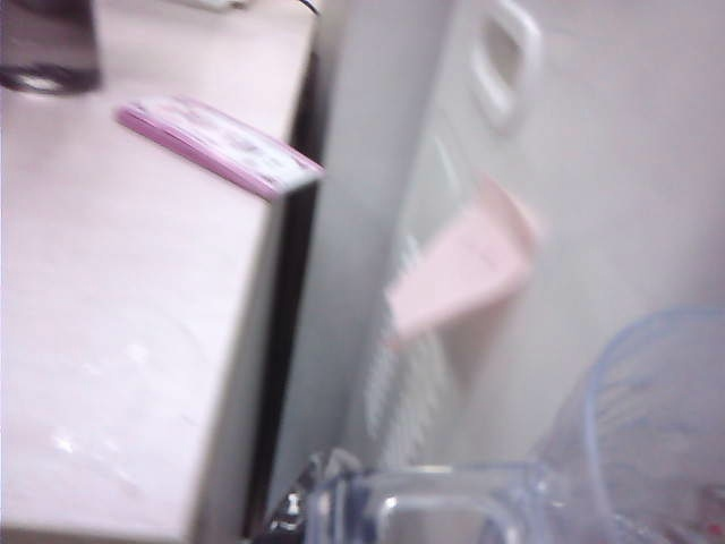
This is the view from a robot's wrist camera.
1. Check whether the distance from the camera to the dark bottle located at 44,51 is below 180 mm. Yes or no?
No
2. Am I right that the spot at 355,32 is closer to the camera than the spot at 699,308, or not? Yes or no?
No
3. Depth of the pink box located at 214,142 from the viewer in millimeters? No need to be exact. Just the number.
333
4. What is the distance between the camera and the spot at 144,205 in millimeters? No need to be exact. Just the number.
277
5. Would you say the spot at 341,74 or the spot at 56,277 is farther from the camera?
spot at 341,74
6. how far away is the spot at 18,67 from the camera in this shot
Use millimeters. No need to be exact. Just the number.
342
